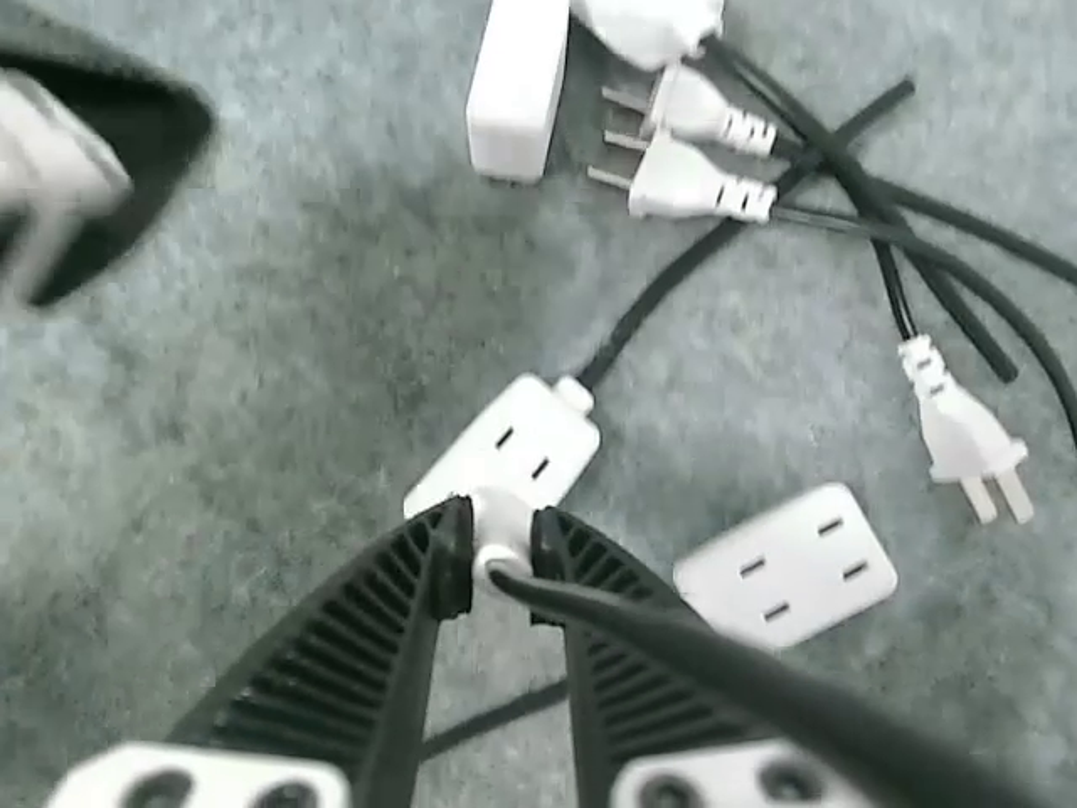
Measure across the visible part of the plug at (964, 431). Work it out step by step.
Actual span ≈ 2.0 cm
Edges: (932, 461), (989, 410)
Span in the image = √((989 - 932)² + (461 - 410)²) = 76 px
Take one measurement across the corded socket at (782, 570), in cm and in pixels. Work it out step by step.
Actual span ≈ 3.1 cm
Edges: (755, 519), (815, 634)
Span in the image = √((815 - 755)² + (634 - 519)²) = 130 px
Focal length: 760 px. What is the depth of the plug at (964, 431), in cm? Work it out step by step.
Distance from the camera = focal length × actual span / span in the image = 760 × 2.0 / 76 = 20.0 cm
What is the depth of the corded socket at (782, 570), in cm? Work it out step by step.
Distance from the camera = focal length × actual span / span in the image = 760 × 3.1 / 130 = 18.1 cm
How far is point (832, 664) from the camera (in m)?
0.203
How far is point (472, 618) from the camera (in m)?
0.204
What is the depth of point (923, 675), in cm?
20.3
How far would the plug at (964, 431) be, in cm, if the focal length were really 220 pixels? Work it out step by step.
Distance from the camera = focal length × actual span / span in the image = 220 × 2.0 / 76 = 5.8 cm
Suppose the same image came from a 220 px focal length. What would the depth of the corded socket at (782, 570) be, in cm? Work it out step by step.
Distance from the camera = focal length × actual span / span in the image = 220 × 3.1 / 130 = 5.2 cm
